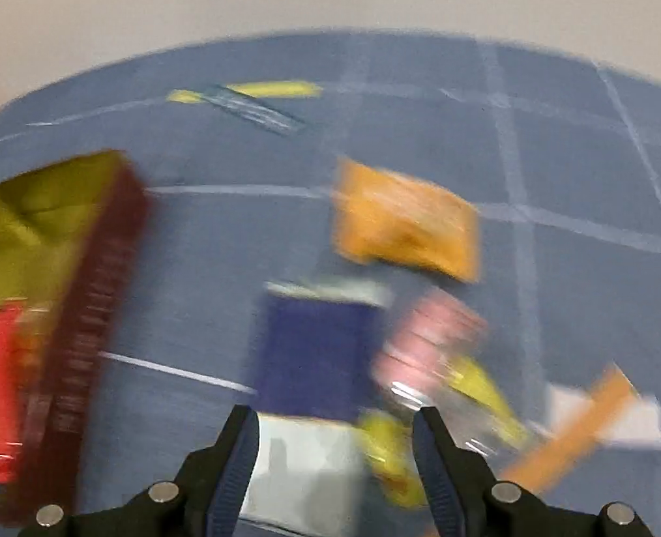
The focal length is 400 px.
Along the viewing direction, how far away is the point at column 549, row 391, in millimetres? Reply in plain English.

The point at column 549, row 391 has a depth from the camera of 168 mm.

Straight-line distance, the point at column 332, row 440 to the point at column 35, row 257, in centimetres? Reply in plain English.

The point at column 332, row 440 and the point at column 35, row 257 are 27.6 cm apart.

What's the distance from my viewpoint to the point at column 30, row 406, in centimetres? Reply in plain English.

The estimated depth of the point at column 30, row 406 from the camera is 14.2 cm.

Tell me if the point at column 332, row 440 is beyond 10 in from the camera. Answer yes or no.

No

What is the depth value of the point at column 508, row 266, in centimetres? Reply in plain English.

The point at column 508, row 266 lies at roughly 20.9 cm from the camera.

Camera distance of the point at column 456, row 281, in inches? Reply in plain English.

The distance from the camera to the point at column 456, row 281 is 8.2 in.

